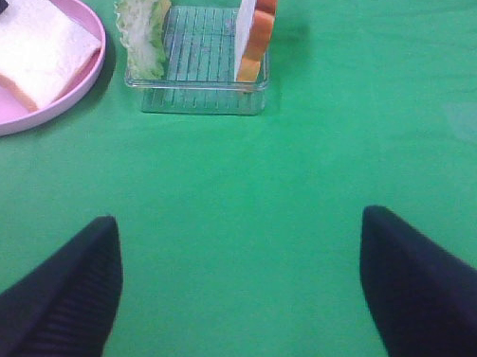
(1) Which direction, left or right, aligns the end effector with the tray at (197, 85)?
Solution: left
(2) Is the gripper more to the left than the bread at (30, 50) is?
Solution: No.
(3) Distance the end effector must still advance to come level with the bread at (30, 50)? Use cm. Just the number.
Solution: 36.8
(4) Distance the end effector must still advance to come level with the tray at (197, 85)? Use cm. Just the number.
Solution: 31.4
